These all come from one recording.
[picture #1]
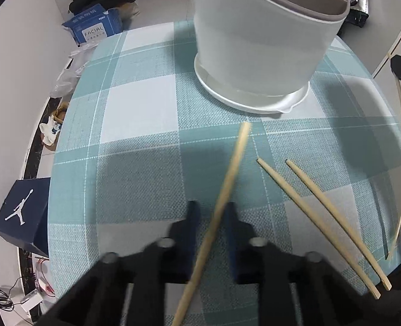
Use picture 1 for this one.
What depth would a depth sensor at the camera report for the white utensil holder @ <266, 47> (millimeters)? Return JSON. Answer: {"result_mm": 84}
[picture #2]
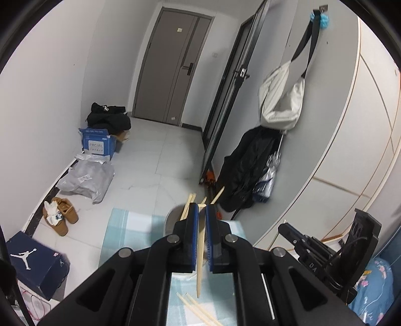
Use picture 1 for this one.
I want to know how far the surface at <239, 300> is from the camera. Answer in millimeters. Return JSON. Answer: {"result_mm": 101}
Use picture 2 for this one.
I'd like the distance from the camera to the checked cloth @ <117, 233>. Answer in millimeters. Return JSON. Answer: {"result_mm": 363}
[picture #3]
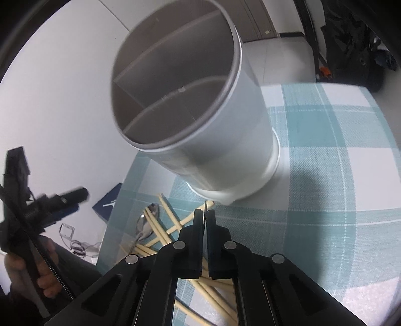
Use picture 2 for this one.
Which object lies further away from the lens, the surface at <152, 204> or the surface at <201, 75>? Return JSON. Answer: {"result": "surface at <201, 75>"}
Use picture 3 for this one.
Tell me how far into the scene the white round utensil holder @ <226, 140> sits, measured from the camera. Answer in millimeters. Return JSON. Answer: {"result_mm": 84}
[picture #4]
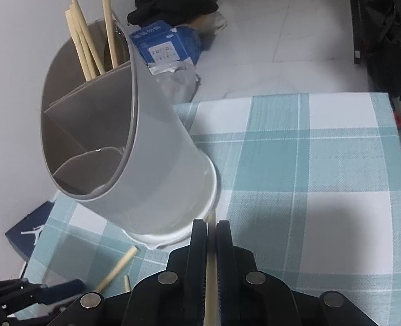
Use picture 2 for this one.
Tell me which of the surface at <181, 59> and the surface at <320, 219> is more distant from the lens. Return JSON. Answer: {"result": "surface at <181, 59>"}
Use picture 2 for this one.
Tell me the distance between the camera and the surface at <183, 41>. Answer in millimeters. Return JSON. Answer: {"result_mm": 1737}
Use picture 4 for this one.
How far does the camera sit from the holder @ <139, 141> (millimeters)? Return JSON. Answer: {"result_mm": 148}
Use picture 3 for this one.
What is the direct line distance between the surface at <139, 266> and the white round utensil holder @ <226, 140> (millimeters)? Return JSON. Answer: {"result_mm": 81}
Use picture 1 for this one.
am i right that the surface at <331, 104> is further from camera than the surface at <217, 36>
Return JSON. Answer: {"result": true}
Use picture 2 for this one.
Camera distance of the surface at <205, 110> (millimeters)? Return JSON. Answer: {"result_mm": 2439}
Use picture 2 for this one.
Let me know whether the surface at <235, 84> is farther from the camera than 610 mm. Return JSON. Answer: {"result": true}
